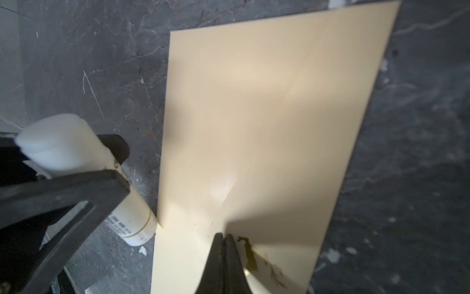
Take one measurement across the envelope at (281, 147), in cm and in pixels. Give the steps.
Physical size ≈ 11.0 cm
Opposite edges: (163, 138), (351, 153)
Apparent size = √((351 - 163)² + (153 - 138)²) = 189 px
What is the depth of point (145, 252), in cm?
15.0
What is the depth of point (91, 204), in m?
0.078
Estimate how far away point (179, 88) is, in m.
0.108
